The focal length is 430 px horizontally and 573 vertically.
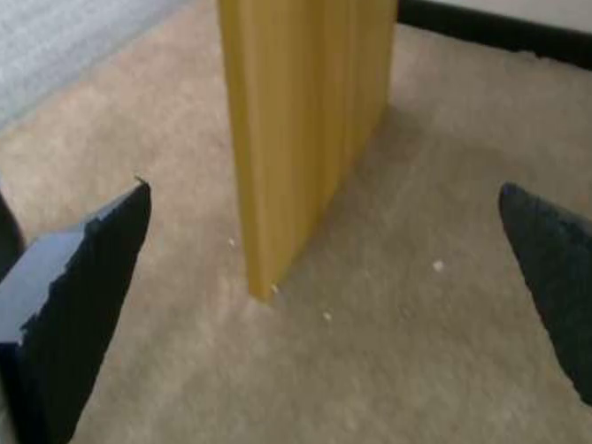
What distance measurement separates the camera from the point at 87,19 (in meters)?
1.058

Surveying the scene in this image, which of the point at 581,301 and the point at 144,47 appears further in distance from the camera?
the point at 144,47

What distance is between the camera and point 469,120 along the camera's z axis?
769mm

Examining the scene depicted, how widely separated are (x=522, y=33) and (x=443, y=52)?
0.149 m

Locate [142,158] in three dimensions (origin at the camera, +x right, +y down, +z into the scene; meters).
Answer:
(-0.261, -0.082, 0.736)

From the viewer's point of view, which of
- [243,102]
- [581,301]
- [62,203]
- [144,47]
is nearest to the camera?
[581,301]

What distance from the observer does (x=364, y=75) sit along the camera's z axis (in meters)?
0.657

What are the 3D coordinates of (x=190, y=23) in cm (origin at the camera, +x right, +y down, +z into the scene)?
(-25.1, -35.8, 102.2)

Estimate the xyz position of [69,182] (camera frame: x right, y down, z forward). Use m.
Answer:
(-0.372, -0.049, 0.707)

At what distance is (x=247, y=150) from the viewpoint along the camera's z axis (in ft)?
1.421

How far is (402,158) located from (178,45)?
1.804 feet

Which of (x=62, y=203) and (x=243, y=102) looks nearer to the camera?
(x=243, y=102)

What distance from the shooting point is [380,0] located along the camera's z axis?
656 millimetres

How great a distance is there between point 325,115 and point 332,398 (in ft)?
0.864

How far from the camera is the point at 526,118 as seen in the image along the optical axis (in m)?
0.770

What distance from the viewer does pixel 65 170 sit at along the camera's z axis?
728 millimetres

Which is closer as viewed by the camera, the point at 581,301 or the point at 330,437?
the point at 581,301

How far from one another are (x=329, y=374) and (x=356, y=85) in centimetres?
32.1

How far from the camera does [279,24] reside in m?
0.425

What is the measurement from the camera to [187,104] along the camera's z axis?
82.2 centimetres

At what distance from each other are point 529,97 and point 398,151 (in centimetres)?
29.3

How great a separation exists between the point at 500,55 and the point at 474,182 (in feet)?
1.103

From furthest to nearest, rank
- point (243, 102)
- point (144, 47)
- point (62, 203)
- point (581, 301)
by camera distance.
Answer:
1. point (144, 47)
2. point (62, 203)
3. point (243, 102)
4. point (581, 301)
